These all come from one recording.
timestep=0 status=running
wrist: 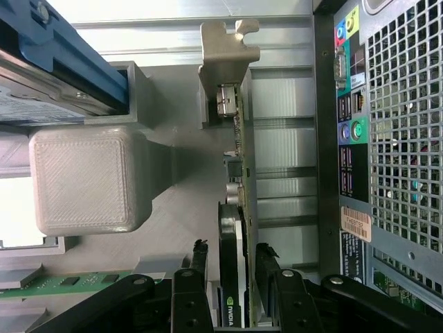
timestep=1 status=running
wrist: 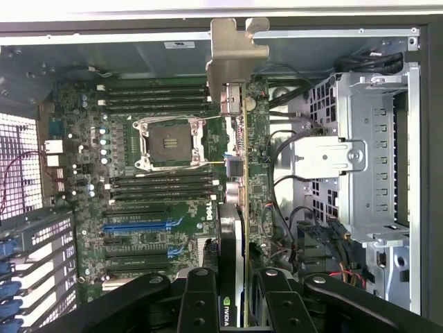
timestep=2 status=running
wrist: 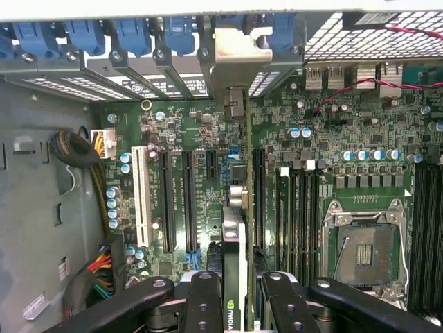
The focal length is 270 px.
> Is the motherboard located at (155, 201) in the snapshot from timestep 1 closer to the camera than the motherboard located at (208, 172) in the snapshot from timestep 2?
no
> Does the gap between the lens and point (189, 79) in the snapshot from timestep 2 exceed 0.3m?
no
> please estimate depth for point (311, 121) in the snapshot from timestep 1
0.391m
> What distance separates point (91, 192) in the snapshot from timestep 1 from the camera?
0.378m
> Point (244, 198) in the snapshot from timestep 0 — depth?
0.137m
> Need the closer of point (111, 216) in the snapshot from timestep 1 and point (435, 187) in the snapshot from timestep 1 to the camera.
point (435, 187) in the snapshot from timestep 1
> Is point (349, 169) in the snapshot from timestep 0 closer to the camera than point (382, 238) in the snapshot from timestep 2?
yes
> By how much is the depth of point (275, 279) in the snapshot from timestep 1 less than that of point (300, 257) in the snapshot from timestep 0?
0.121m
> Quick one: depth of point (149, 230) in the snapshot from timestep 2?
0.238m
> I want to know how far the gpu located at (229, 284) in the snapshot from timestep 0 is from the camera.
0.139m
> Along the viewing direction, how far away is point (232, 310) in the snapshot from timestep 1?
0.134m
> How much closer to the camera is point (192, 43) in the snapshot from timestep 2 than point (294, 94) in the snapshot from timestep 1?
0.286m
